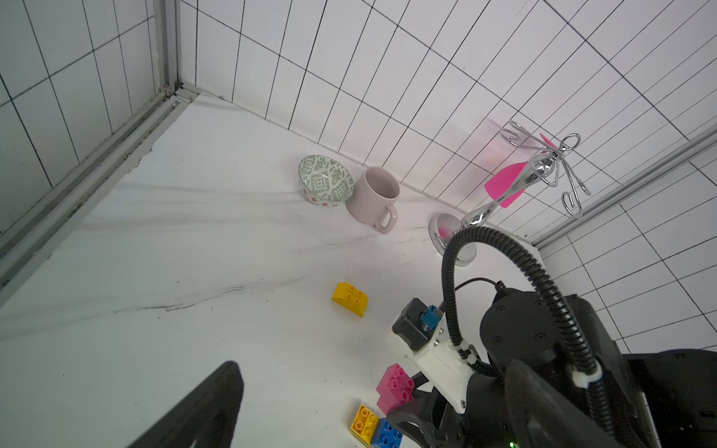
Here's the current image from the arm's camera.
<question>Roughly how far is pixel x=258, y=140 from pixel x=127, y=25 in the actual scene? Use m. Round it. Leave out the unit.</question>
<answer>0.24</answer>
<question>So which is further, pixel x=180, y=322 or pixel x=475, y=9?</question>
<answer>pixel x=475, y=9</answer>
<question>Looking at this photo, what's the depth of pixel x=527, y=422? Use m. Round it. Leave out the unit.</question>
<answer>0.08</answer>
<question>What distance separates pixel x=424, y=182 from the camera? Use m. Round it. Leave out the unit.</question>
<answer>0.75</answer>
